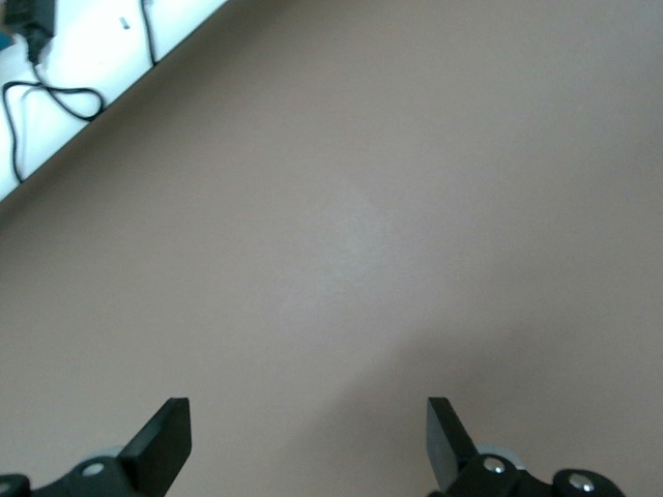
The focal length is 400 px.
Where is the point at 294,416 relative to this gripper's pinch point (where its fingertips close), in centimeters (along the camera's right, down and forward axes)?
(-2.9, 10.0, 23.3)

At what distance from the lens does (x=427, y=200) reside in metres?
0.401

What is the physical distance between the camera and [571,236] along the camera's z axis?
0.376 meters

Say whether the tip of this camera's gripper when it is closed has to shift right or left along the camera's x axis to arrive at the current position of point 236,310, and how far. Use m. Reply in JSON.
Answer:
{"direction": "left", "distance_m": 0.092}

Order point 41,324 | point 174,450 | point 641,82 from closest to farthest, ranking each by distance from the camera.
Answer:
point 174,450
point 641,82
point 41,324

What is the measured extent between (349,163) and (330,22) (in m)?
0.161

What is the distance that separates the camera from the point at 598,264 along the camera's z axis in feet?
1.212

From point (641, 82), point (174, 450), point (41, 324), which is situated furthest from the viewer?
point (41, 324)

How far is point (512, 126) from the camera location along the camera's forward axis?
395 mm

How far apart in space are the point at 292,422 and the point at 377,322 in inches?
5.15

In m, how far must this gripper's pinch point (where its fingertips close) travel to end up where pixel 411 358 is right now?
0.240

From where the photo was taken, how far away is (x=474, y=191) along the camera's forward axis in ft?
1.295

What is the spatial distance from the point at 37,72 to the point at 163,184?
16.5 centimetres

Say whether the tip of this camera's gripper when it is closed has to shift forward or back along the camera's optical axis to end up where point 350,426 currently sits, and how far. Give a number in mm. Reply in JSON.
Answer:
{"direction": "forward", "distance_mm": 224}

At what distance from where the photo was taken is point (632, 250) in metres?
0.365

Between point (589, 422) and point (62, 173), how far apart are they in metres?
0.609

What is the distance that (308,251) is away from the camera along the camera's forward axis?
0.413 meters

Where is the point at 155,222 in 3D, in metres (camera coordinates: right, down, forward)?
(-0.197, -0.034, 0.441)

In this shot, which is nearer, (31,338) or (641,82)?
(641,82)

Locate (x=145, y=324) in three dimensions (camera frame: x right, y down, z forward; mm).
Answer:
(-204, 77, 431)

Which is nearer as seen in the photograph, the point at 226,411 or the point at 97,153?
the point at 226,411

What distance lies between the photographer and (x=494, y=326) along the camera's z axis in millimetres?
378

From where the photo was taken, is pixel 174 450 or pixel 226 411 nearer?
pixel 174 450

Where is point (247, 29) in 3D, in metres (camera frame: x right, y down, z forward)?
(-0.099, -0.252, 0.450)

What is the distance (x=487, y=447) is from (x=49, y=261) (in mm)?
504

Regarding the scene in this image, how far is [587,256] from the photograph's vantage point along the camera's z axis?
1.219 ft

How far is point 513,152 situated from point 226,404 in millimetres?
383
